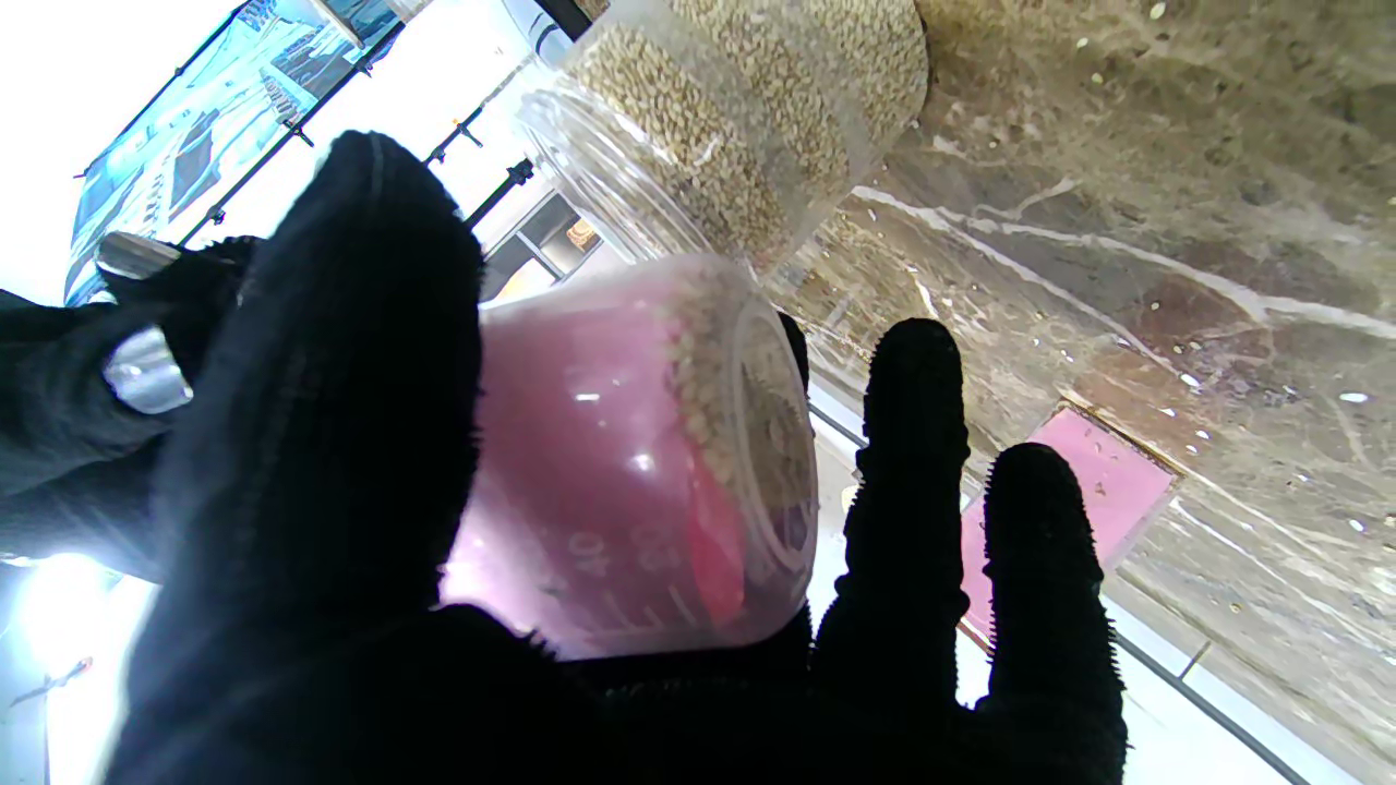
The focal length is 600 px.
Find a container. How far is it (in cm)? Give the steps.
Position in the image: (633, 552)
Endpoints: (610, 273), (636, 652)
Apparent size = √((636 − 610)² + (652 − 273)²) = 380 px
Real size ≈ 5.9 cm
Depth = focal length × real size / apparent size = 600 × 5.9 / 380 = 9.3 cm
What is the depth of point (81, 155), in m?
2.107
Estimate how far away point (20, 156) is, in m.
2.032
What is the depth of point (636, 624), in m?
0.092
